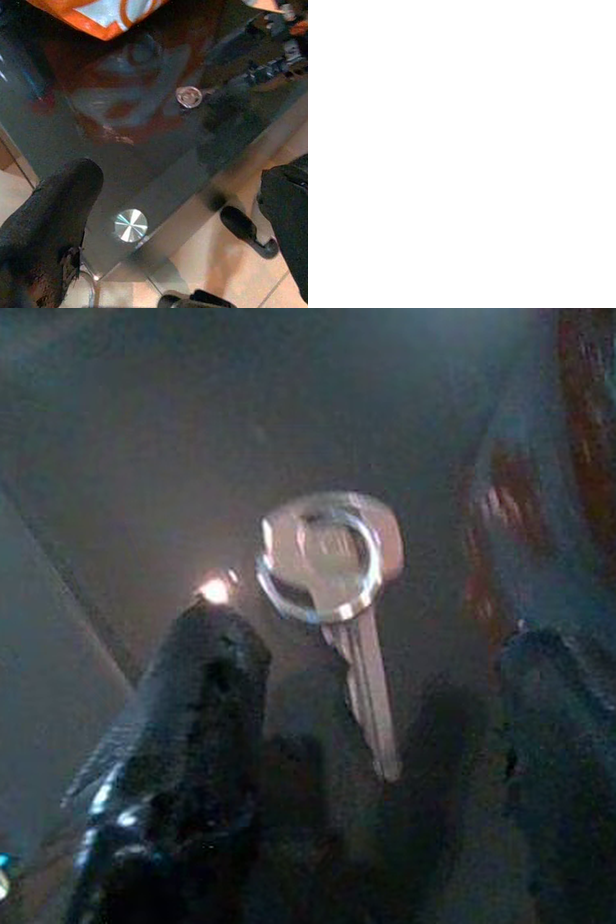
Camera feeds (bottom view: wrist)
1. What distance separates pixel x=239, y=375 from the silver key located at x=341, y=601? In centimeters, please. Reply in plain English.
It's about 10 centimeters.
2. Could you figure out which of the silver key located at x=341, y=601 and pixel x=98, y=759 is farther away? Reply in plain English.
The silver key located at x=341, y=601, by depth.
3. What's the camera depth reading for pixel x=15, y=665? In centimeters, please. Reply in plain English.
Pixel x=15, y=665 sits about 15 centimeters away.
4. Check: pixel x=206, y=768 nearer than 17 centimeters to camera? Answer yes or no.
Yes.
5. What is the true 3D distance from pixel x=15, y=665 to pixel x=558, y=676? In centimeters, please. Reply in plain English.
About 12 centimeters apart.
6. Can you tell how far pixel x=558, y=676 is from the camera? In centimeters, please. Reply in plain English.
Around 8 centimeters.
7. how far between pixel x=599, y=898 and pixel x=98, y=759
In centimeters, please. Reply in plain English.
About 6 centimeters apart.
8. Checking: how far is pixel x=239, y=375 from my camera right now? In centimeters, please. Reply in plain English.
That's 19 centimeters.
